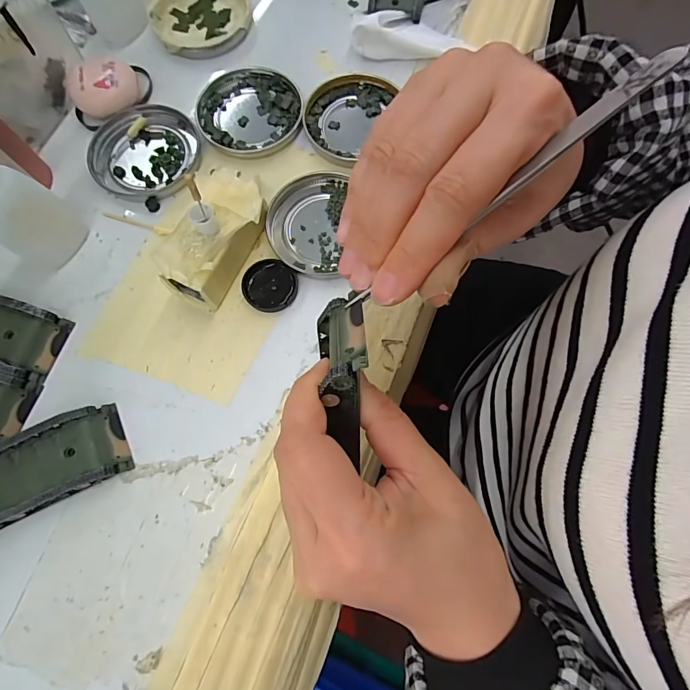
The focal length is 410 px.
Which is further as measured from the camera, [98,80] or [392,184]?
[98,80]

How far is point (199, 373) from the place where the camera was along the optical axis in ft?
0.85

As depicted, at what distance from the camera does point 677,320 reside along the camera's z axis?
0.527ft

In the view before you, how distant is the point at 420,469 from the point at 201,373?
0.16 m

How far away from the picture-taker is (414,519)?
148 millimetres

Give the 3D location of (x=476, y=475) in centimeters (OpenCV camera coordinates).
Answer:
(10.0, 9.9, 31.2)

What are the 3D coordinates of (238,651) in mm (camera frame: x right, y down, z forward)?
(-55, 158, 211)

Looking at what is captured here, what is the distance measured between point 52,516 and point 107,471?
0.04m

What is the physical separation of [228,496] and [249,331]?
0.10 m

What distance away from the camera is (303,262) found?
0.922 feet

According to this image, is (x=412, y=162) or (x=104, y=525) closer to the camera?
(x=412, y=162)

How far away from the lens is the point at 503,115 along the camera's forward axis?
0.436ft

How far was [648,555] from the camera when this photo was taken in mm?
138

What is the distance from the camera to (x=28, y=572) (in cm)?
22.8

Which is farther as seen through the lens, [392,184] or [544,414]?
[544,414]

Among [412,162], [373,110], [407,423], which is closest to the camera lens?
[412,162]

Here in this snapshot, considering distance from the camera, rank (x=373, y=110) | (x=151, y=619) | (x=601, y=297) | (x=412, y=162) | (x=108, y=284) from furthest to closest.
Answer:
1. (x=373, y=110)
2. (x=108, y=284)
3. (x=151, y=619)
4. (x=601, y=297)
5. (x=412, y=162)

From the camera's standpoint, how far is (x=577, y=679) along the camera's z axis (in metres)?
0.16

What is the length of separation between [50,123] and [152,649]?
0.37m

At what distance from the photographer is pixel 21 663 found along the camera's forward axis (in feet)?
0.71

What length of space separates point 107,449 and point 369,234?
19.8cm

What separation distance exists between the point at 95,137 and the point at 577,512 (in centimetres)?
38.3

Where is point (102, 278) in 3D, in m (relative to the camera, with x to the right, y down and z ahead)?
(-0.166, -0.046, 0.281)
